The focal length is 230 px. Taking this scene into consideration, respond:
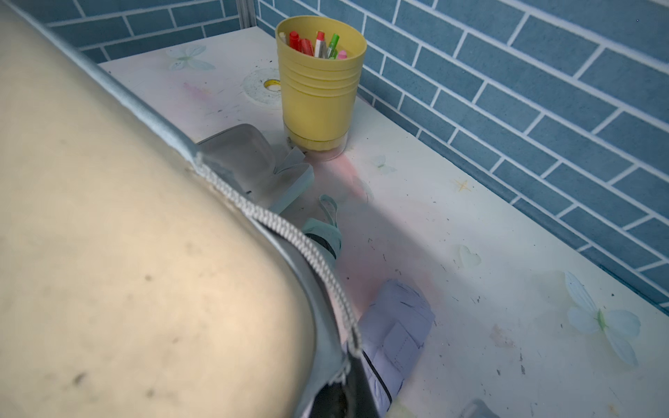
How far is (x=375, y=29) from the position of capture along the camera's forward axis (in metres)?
0.450

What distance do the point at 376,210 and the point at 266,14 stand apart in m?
0.608

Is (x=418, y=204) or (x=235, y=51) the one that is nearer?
(x=418, y=204)

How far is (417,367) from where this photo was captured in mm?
266

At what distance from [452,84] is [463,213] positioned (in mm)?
210

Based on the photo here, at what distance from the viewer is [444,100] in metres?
0.433

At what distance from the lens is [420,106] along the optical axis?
1.545 feet

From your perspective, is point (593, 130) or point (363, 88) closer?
point (593, 130)

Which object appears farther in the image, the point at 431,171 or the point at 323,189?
the point at 431,171

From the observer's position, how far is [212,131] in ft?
1.353

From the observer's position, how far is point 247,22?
653mm

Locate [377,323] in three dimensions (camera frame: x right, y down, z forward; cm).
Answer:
(4.3, 10.6, 25.0)

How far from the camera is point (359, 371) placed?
0.074 m

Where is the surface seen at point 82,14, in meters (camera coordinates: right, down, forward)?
(-0.482, -0.356, 0.444)

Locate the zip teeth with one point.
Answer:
[290,234]

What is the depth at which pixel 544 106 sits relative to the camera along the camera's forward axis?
0.343 m

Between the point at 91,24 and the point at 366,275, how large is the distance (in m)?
0.685

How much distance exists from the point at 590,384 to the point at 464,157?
0.353 meters
